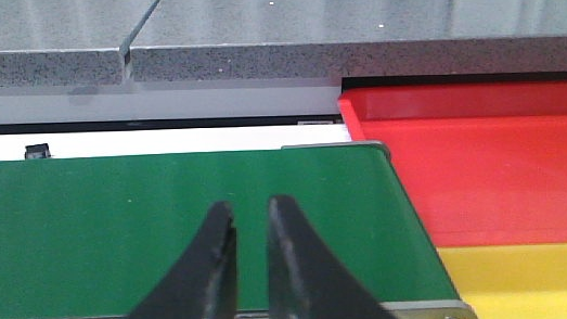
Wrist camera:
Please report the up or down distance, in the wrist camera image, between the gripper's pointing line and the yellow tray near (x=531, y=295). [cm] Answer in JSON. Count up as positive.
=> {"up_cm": -16.3}
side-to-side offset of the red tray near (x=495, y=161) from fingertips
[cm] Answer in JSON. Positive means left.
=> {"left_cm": -21.8}
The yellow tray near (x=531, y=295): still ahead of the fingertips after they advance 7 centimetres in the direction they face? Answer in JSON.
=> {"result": true}
